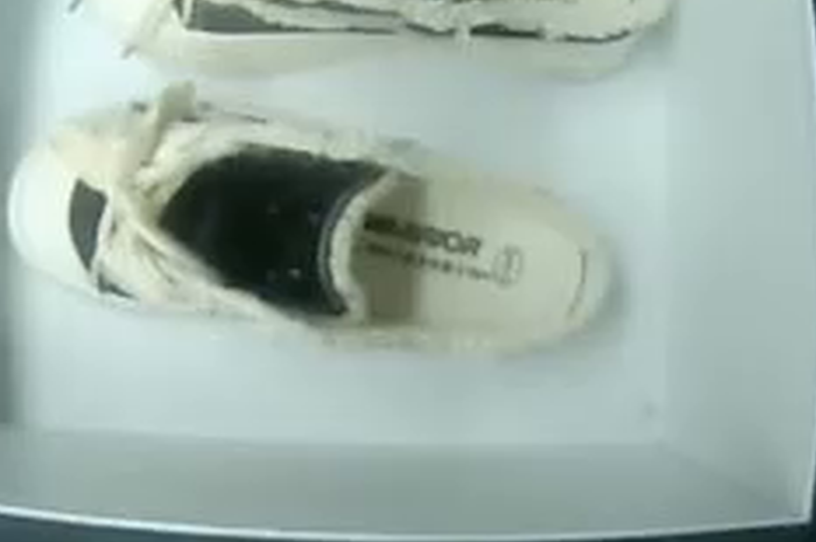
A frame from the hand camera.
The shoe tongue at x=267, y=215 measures 56 mm across.
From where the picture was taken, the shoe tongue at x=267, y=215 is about 278 mm away.
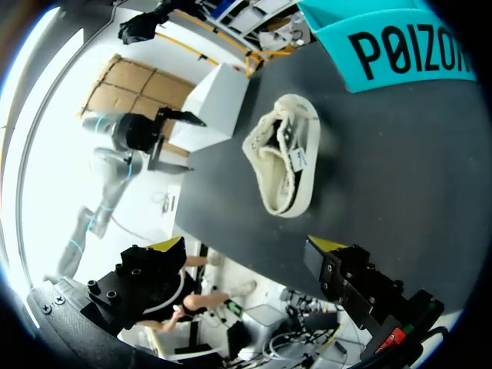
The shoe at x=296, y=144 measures 131 mm across.
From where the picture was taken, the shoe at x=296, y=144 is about 256 mm away.
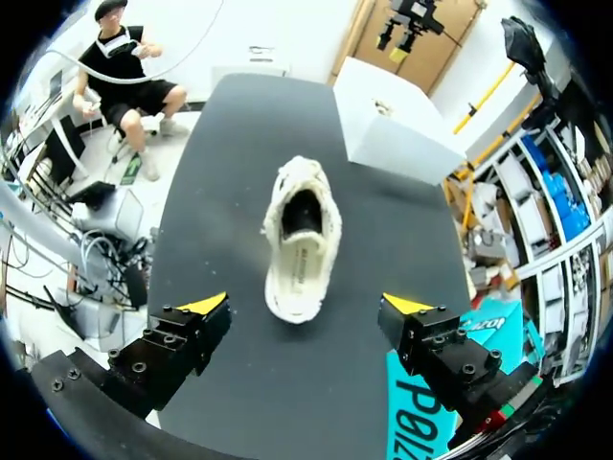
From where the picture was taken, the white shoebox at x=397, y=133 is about 349 mm away.
